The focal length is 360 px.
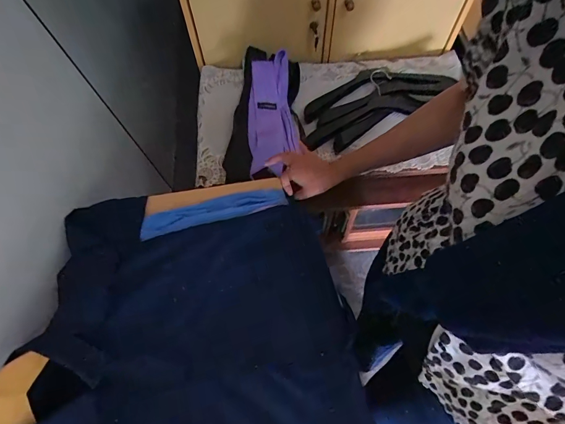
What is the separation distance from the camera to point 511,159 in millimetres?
233

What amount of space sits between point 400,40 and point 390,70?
11.8 cm

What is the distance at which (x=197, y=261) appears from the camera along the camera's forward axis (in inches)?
25.21

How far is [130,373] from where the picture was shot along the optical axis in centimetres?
54.5

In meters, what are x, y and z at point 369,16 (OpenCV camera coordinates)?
(0.233, -0.520, 0.948)

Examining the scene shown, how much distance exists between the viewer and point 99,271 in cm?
60.9

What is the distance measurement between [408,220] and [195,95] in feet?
2.398

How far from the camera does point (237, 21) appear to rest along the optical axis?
87.4cm

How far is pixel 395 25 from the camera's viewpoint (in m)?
0.992

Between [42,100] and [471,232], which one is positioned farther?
[42,100]

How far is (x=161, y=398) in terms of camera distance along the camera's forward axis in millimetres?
549

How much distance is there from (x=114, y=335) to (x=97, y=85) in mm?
577

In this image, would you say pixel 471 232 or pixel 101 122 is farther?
pixel 101 122

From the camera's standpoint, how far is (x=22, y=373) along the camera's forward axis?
46.1 cm

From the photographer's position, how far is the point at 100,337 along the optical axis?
55.1 cm

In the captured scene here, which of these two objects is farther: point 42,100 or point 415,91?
point 415,91

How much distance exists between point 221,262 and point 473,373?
0.423 m

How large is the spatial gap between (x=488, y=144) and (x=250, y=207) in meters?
0.489

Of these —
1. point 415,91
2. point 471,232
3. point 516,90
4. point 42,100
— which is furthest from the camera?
point 415,91

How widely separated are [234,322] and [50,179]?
0.697 metres

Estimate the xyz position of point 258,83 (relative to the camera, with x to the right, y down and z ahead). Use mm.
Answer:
(-59, -309, 855)

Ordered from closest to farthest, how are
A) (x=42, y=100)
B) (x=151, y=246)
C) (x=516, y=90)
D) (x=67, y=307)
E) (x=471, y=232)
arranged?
(x=516, y=90) < (x=471, y=232) < (x=67, y=307) < (x=151, y=246) < (x=42, y=100)

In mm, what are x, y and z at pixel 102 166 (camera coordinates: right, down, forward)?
(-518, -131, 1026)
